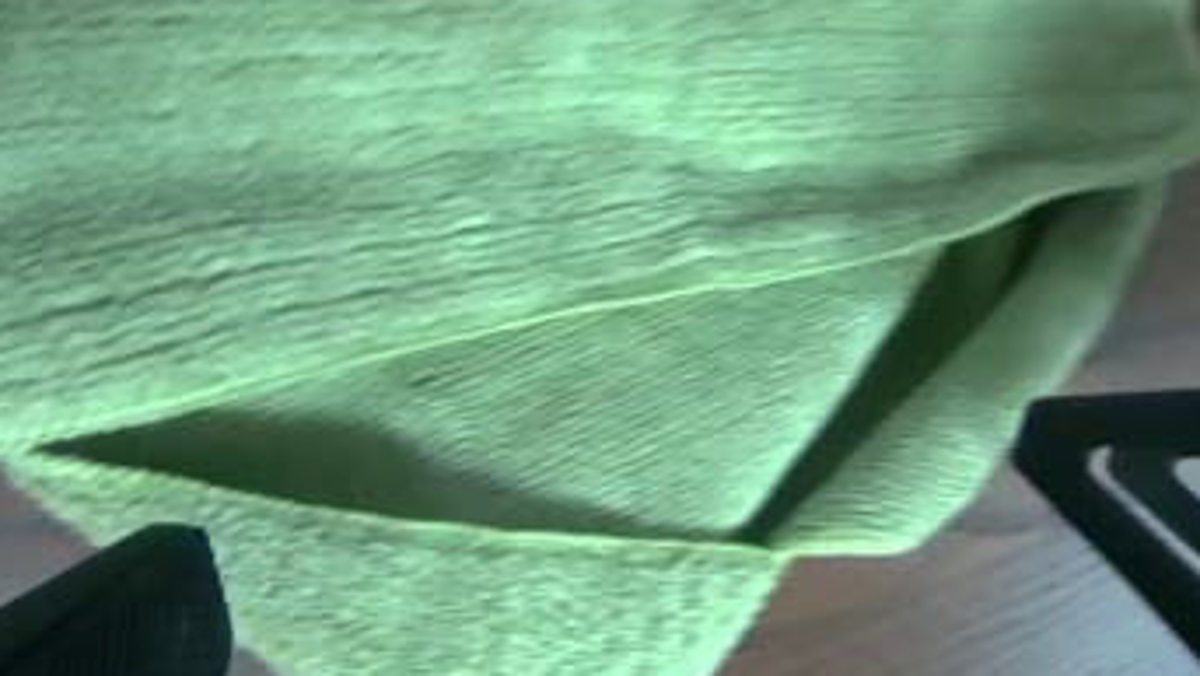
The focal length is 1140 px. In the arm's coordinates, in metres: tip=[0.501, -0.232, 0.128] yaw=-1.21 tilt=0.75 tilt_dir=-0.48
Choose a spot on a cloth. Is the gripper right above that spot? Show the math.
Cloth: at (498, 236)
Where the gripper would land: (325, 380)
Gap right in the picture ≈ 0.029 m
Gap up in the picture ≈ 0.023 m
Picture right, in the arm's axes = (cos(yaw), sin(yaw)) = (cos(-1.21), sin(-1.21)) = (0.353, -0.936)
Picture up, in the arm's axes = (-sin(yaw), cos(yaw)) = (0.936, 0.353)
Move = gap right × picture right + gap up × picture up = 0.029 × (0.353, -0.936) + 0.023 × (0.936, 0.353) = (0.032, -0.019) m
Goal = tip + move = (0.501, -0.232) + (0.032, -0.019) = (0.533, -0.251) m
Length of the move = √(0.032² + (-0.019)²) = 0.037 m
Lined up (within 0.02 m)? 0.037 ≥ 0.02, so no
